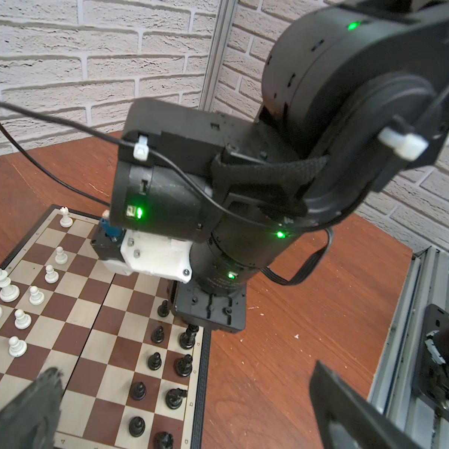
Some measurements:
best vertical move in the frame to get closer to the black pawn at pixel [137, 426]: down
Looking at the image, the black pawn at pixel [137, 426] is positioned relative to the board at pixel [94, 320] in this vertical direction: down.
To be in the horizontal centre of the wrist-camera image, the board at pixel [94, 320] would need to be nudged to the right.
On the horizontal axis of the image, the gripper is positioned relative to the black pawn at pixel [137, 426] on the right.
